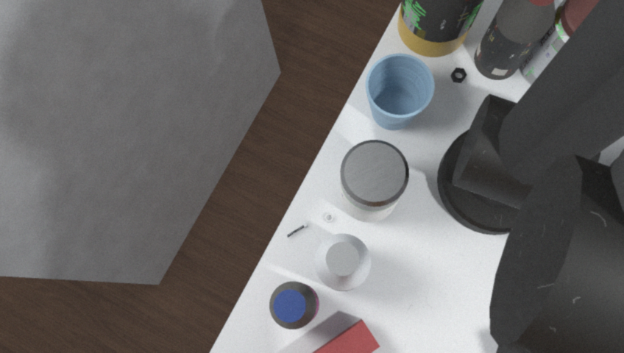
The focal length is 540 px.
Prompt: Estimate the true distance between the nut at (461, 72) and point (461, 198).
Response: Approx. 16.4 cm.

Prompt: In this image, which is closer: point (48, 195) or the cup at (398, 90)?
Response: The cup at (398, 90).

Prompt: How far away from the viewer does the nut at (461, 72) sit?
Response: Approx. 65.0 cm.

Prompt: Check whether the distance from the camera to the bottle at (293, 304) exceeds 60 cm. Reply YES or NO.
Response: NO.

